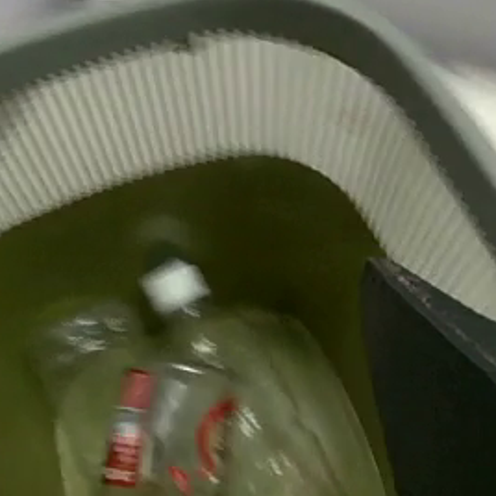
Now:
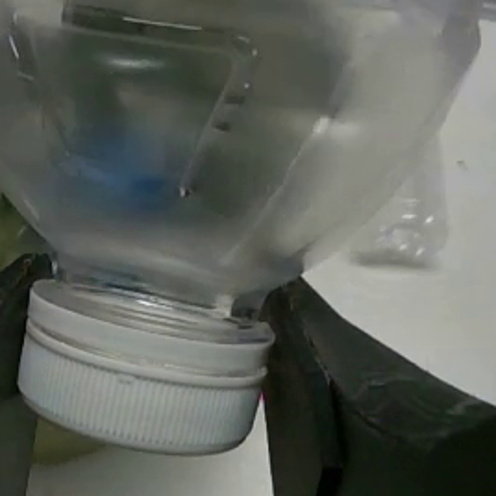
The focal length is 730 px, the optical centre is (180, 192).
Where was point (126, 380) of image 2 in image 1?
out of view
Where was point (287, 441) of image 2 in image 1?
on the gripper
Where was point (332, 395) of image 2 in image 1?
on the gripper
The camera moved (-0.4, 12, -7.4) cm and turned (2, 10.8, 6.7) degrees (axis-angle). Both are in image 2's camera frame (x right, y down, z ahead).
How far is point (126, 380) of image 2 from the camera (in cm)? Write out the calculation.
Match in image 1: out of view, so can't triangulate
Depth by eye ≈ 10.5 cm
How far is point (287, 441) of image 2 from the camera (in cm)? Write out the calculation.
Match in image 1: it moves with the camera, so can't triangulate
Depth by eye ≈ 10.7 cm
